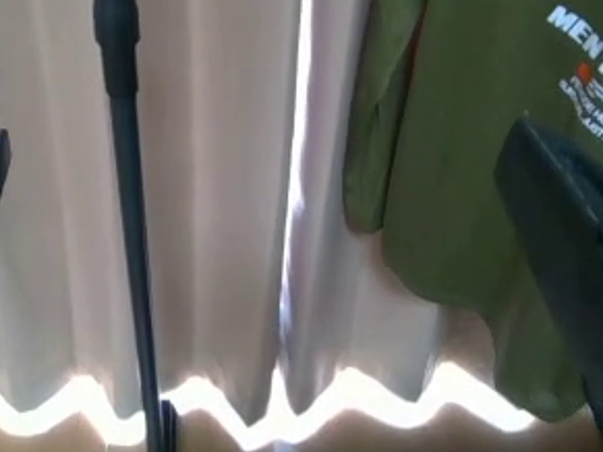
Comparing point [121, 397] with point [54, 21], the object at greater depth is point [121, 397].
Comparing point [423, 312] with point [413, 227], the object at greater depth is point [423, 312].
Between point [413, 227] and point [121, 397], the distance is 59 centimetres.
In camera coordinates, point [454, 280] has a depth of 80 centimetres.
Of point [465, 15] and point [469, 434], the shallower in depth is point [465, 15].
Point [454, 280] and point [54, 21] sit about 53 centimetres from each other.
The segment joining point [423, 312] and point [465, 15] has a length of 51 centimetres.
